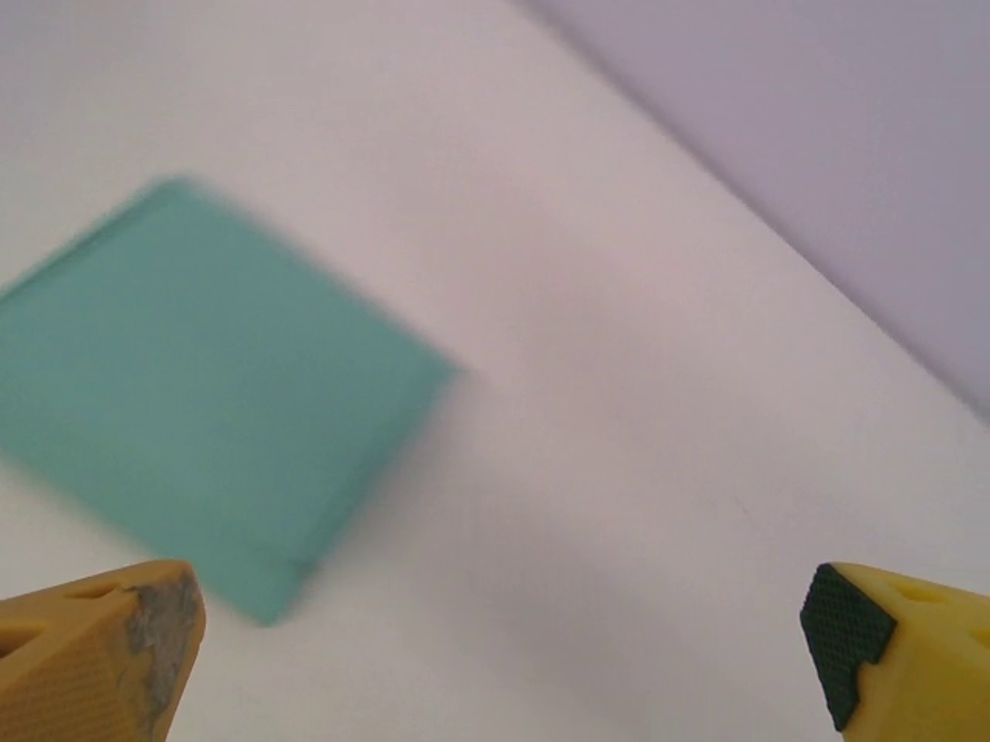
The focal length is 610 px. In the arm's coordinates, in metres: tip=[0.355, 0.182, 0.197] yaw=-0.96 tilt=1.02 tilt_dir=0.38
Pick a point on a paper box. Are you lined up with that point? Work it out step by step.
Paper box: pixel (194, 388)
Going straight down, the gripper lands at: (346, 671)
Error right in the image: about -0.081 m
Error up in the image: about 0.111 m
Image right, in the arm's axes = (cos(yaw), sin(yaw)) = (cos(-0.96), sin(-0.96)) = (0.574, -0.819)
Image up, in the arm's axes = (-sin(yaw), cos(yaw)) = (0.819, 0.574)
Move = error right * image right + error up * image up = -0.081 * (0.574, -0.819) + 0.111 * (0.819, 0.574) = (0.044, 0.130) m
New position = tip + move = (0.355, 0.182) + (0.044, 0.130) = (0.399, 0.312) m
Length of the move = sqrt(0.044^2 + 0.130^2) = 0.137 m
Lined up (within 0.02 m)? 0.137 >= 0.02, so no
